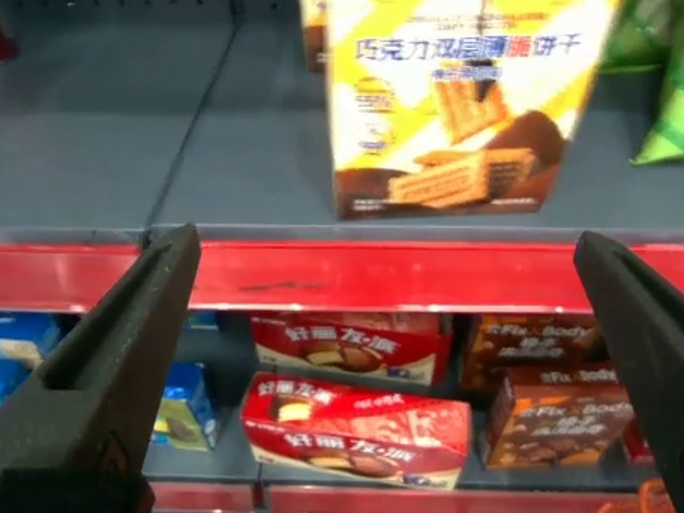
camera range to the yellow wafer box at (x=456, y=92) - 22 cm
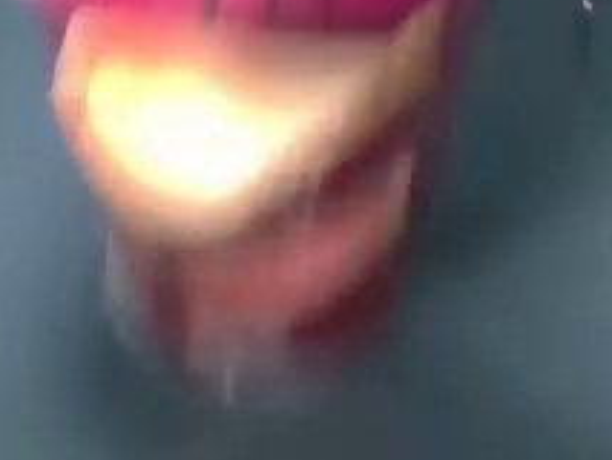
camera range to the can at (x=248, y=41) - 13 cm
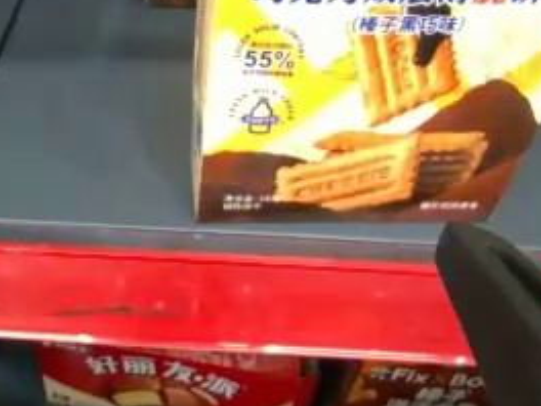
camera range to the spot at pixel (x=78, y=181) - 27 cm
